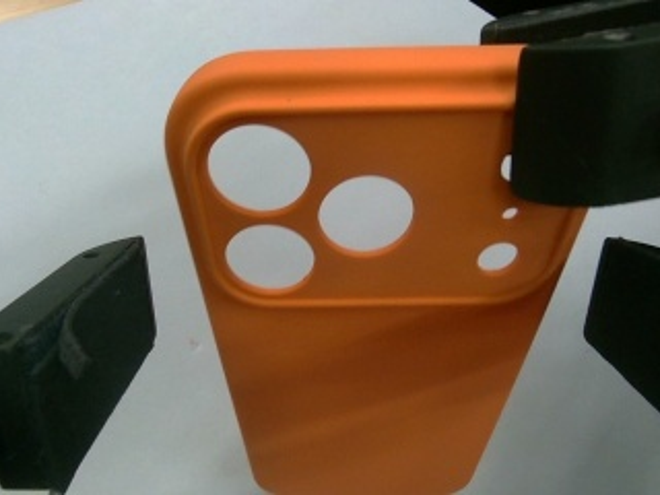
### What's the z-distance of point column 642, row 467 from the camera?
8.6 inches

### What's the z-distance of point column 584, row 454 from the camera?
8.5 inches

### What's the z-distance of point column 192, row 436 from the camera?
7.2 inches

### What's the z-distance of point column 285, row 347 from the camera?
3.9 inches

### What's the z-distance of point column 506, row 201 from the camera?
3.0 inches

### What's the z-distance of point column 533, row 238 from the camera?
3.2 inches

